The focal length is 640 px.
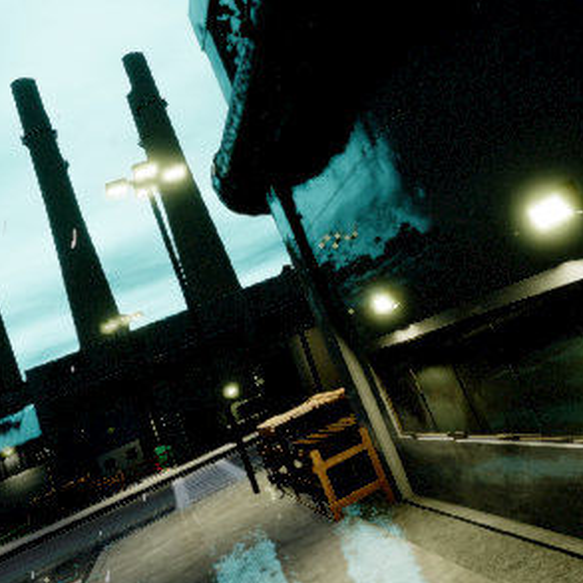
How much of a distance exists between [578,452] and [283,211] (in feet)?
24.1

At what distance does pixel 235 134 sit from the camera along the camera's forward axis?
972 centimetres

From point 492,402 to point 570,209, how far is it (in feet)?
12.2

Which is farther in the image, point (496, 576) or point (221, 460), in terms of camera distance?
point (221, 460)

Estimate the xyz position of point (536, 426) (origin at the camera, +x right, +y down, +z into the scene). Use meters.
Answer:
(2.75, 1.44, 7.43)

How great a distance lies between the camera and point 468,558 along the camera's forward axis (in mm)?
8342

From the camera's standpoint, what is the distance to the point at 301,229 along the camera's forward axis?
12.1 m

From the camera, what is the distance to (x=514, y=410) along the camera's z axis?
25.4ft

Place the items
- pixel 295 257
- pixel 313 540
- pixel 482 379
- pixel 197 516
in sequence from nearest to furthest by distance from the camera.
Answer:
1. pixel 482 379
2. pixel 313 540
3. pixel 295 257
4. pixel 197 516

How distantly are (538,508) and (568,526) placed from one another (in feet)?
1.64

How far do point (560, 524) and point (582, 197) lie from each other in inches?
163

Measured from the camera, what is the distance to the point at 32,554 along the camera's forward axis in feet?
106

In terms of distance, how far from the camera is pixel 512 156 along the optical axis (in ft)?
18.5

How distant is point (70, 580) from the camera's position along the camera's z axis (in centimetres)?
2062

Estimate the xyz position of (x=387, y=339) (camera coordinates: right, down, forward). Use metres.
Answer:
(1.54, 0.67, 10.41)

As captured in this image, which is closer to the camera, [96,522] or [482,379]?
[482,379]

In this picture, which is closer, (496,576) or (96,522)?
(496,576)

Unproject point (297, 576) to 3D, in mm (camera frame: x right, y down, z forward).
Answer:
(115, 3979, 10179)

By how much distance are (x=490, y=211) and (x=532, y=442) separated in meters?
2.80

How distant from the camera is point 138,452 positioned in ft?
163

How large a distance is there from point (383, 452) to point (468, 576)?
4.66m

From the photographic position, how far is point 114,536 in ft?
84.9

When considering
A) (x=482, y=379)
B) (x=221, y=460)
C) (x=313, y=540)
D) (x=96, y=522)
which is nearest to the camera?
(x=482, y=379)
